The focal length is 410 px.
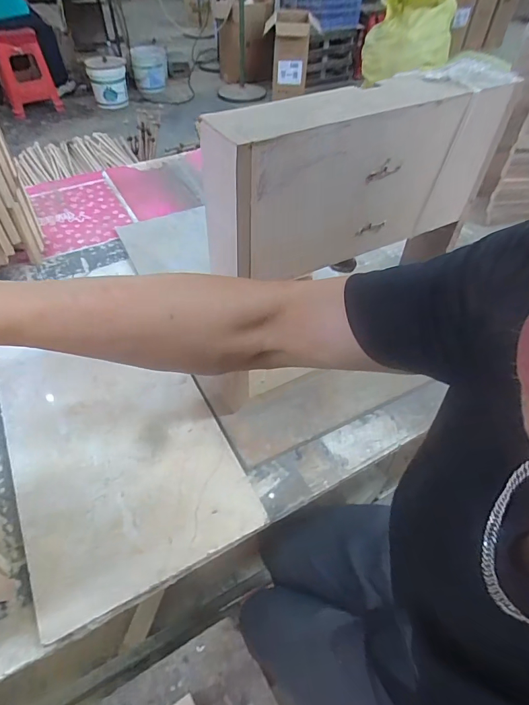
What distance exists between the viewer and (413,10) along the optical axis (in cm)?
207.8

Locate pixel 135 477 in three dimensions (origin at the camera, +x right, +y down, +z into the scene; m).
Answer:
(-0.190, 0.183, 0.601)

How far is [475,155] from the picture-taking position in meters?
0.530

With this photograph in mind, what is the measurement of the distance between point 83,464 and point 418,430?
1.746 ft

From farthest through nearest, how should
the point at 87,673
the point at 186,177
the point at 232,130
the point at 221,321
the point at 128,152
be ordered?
the point at 128,152
the point at 186,177
the point at 87,673
the point at 232,130
the point at 221,321

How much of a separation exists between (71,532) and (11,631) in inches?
4.64

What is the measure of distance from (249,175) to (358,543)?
570mm

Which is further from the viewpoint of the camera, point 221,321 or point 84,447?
point 84,447

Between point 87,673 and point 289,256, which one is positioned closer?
point 289,256

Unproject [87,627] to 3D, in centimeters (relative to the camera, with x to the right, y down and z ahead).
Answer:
(-21.1, 32.7, 48.7)

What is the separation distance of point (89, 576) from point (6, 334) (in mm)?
379

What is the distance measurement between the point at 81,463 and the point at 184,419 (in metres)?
0.168

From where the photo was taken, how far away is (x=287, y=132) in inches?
15.18

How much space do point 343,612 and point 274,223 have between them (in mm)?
557

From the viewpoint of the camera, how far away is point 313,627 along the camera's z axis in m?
0.613

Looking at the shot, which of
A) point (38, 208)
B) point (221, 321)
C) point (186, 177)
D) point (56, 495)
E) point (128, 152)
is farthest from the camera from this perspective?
point (128, 152)

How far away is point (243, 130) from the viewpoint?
39.4 centimetres

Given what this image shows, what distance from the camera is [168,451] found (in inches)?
24.77

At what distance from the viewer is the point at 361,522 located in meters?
0.681

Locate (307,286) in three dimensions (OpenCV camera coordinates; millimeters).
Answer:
(37, -58, 360)

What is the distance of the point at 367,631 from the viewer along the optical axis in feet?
1.925

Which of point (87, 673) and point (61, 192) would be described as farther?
point (61, 192)

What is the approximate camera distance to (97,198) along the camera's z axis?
112.5cm
